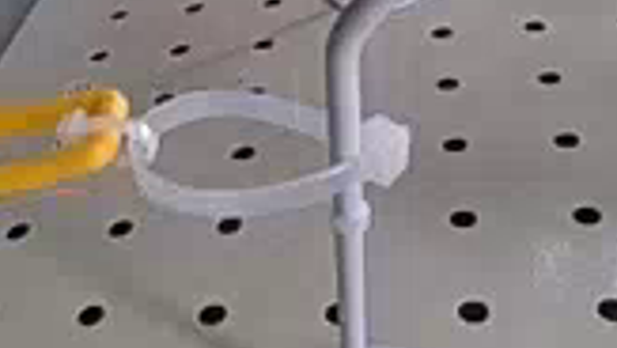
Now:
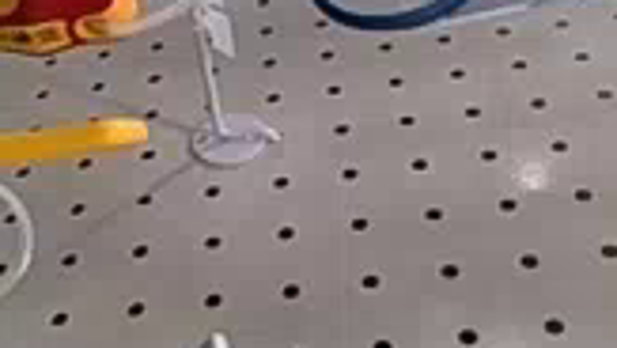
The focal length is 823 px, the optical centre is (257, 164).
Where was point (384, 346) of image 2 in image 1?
[588, 213]
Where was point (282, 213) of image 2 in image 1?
[443, 63]
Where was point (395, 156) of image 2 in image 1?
[597, 12]
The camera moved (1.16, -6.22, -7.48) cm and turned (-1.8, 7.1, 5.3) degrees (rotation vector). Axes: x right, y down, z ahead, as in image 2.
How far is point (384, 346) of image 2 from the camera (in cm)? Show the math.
Match in image 1: (588, 213)
Lens distortion: small
Corrected for the turn = (588, 213) rotated by (1.8, -7.1, -5.3) degrees = (476, 161)
Parallax in y = 161 - 346 = -185 px
Pixels from centre = 161 - 164 = -3 px
Depth = (focal length * move down - pixels from centre * move ahead) / parallax = (823 * (-6.22) - (-3) * (-7.48)) / (-185) = (-5119.06 - 22.44) / (-185) = -5141.5 / (-185) = 27.8 cm
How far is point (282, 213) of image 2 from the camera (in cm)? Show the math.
Match in image 1: (443, 63)
Lens distortion: small
Corrected for the turn = (443, 63) rotated by (1.8, -7.1, -5.3) degrees = (328, 27)
Parallax in y = 27 - 213 = -186 px
Pixels from centre = 27 - 164 = -137 px
Depth = (focal length * move down - pixels from centre * move ahead) / parallax = (823 * (-6.22) - (-137) * (-7.48)) / (-186) = (-5119.06 - 1024.76) / (-186) = -6143.82 / (-186) = 33.0 cm
